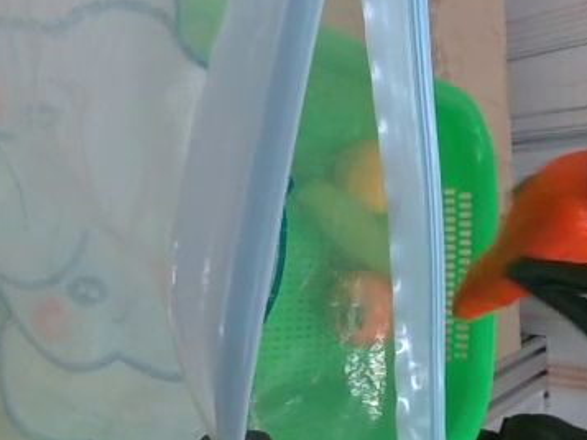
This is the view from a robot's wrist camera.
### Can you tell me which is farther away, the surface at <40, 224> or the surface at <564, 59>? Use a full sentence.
Seen from the camera, of the surface at <40, 224> and the surface at <564, 59> the further one is the surface at <564, 59>.

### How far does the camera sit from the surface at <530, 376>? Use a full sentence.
The surface at <530, 376> has a depth from the camera of 32.0 in.

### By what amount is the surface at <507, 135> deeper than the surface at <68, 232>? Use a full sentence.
From the camera, the surface at <507, 135> is more distant than the surface at <68, 232> by 18.1 in.

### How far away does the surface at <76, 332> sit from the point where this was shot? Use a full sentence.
The surface at <76, 332> appears at a camera distance of 12.6 in.

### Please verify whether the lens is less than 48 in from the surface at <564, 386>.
Yes.

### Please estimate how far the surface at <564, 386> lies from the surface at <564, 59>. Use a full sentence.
Going straight from the surface at <564, 386> to the surface at <564, 59> covers 15.9 in.

